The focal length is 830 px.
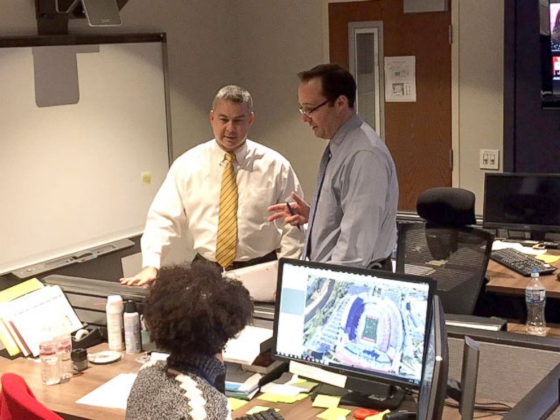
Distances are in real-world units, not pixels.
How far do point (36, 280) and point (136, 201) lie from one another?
1.92 metres

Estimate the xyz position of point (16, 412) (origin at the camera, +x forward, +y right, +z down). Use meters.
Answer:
(1.98, -0.63, 0.48)

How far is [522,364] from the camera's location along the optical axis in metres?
2.29

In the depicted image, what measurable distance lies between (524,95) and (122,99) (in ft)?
7.91

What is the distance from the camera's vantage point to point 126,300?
9.87 ft

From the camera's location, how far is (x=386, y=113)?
5.61 metres

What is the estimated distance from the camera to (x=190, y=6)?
5.45 m

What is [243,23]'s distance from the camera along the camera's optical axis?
19.5 ft

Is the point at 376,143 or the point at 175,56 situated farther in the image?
the point at 175,56

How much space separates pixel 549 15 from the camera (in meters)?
4.79

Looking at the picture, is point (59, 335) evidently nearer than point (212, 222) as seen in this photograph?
Yes

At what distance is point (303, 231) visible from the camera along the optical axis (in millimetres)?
3639

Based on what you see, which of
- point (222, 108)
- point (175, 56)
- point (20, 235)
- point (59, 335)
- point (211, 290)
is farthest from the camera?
point (175, 56)

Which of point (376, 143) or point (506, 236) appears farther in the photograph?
point (506, 236)

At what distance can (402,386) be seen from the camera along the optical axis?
91.1 inches

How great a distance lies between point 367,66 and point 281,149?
0.86 metres

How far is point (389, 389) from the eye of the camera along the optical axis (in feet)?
7.79

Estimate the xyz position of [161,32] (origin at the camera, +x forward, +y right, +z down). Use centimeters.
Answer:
(518, -74, -111)

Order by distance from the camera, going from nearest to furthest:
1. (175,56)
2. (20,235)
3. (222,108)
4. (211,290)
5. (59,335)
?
(211,290) → (59,335) → (222,108) → (20,235) → (175,56)

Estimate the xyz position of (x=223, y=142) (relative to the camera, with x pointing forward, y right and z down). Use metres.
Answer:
(3.61, -0.25, -0.29)

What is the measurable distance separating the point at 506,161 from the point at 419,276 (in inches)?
122

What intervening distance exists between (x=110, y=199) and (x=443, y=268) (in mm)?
2021

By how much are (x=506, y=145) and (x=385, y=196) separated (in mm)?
2415
